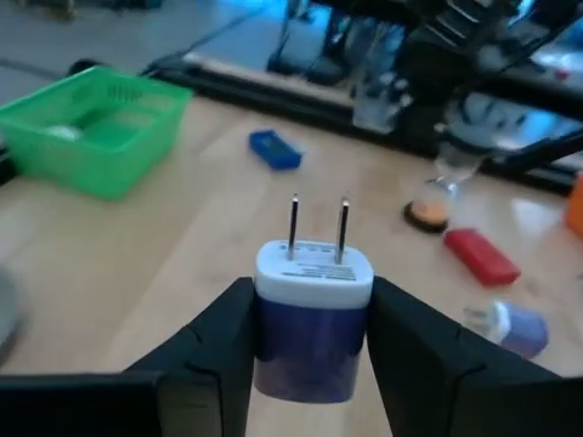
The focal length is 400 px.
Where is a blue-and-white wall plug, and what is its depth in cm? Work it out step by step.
Pixel: (311, 328)
Endpoints: (256, 295), (367, 306)
Span in pixels = √((367 − 256)² + (306 − 295)²) = 112 px
Real span ≈ 2.6 cm
Depth = focal length × real span / span in pixels = 400 × 2.6 / 112 = 9.3 cm
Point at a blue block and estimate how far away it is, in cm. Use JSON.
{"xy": [275, 149], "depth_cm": 43.7}
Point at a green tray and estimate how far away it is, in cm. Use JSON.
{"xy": [92, 126], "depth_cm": 41.1}
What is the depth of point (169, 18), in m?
3.68
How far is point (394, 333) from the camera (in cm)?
8.3
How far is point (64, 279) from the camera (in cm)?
26.1
